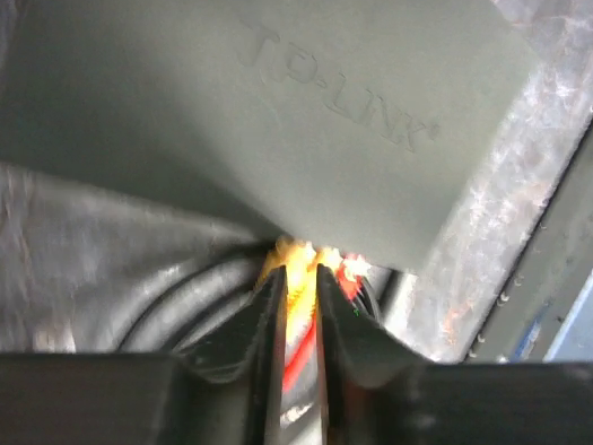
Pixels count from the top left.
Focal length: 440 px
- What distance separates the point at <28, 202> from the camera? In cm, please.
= 12
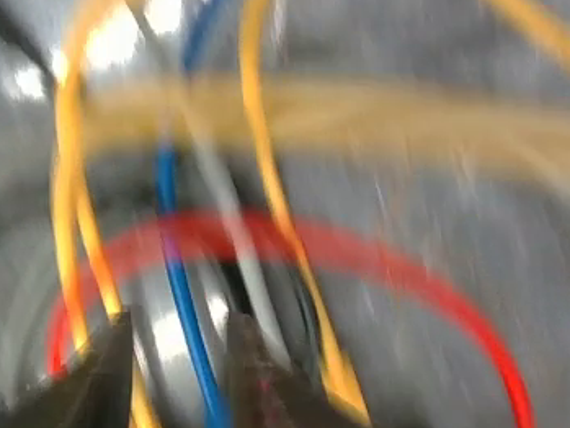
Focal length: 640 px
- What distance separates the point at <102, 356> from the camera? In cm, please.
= 11
